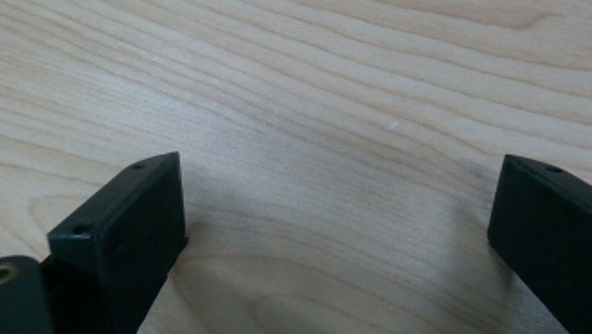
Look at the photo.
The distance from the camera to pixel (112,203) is 0.067 m.
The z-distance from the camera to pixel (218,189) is 0.107 m.
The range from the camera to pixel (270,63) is 0.127 m.
